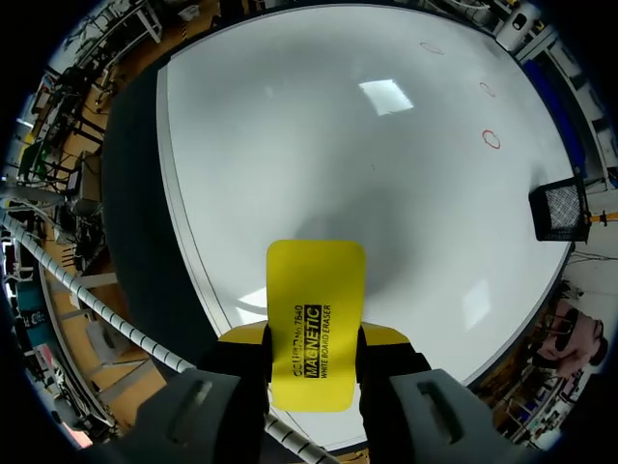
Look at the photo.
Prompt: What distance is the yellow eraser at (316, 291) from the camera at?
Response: ~3.6 inches

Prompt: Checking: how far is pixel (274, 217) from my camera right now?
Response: ~6.0 inches

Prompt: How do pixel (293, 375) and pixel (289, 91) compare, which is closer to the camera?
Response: pixel (293, 375)

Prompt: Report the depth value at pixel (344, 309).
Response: ~3.5 inches

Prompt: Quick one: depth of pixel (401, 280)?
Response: ~6.0 inches

